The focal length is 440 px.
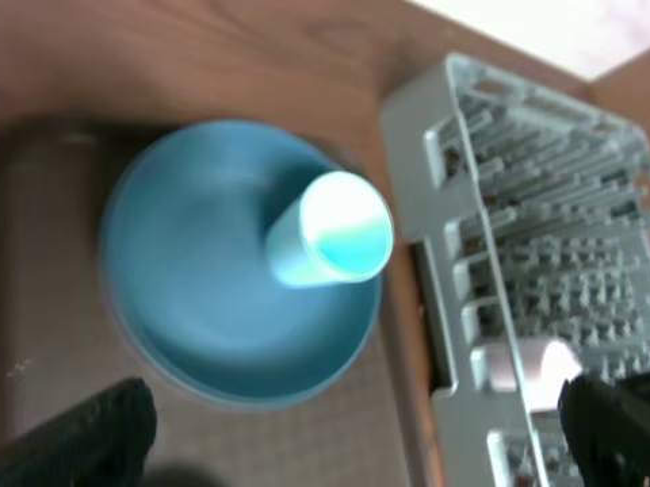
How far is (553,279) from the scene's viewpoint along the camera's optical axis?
564mm

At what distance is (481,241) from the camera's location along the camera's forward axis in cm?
38.3

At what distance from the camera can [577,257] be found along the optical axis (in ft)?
1.912

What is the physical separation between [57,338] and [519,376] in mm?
332

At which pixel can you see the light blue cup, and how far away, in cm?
(329, 232), 35.5 cm

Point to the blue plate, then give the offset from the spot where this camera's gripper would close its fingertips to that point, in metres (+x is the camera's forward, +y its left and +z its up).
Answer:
(188,283), offset (0.225, 0.102, 0.005)

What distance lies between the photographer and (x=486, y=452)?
368 millimetres

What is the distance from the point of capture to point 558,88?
0.768m

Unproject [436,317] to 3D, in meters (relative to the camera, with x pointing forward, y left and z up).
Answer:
(0.427, -0.111, -0.073)

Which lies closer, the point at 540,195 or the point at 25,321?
the point at 25,321

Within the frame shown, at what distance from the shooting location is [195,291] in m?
0.322

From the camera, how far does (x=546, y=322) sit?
0.532m

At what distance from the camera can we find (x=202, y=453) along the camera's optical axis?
0.979 feet

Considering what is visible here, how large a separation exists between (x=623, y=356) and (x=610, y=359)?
0.128ft

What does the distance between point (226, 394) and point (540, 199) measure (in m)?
0.435

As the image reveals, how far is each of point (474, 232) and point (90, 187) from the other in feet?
1.001

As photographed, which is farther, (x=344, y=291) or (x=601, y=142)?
(x=601, y=142)

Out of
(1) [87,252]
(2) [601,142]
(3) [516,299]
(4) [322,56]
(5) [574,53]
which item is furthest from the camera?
(5) [574,53]

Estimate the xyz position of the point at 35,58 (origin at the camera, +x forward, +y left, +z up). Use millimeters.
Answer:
(312, 197, 126)
